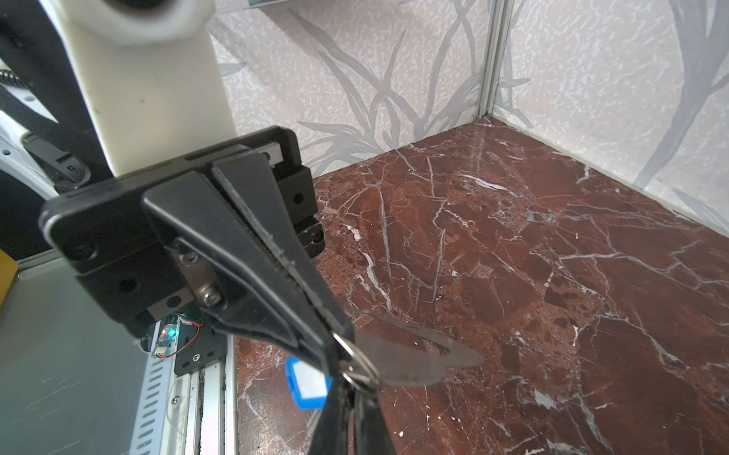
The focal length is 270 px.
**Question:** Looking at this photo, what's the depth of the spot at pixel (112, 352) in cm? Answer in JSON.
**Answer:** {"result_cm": 40.0}

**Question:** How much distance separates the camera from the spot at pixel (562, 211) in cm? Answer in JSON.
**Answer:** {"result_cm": 49.1}

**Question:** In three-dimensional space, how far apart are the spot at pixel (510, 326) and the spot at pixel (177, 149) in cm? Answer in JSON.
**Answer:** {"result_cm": 40.0}

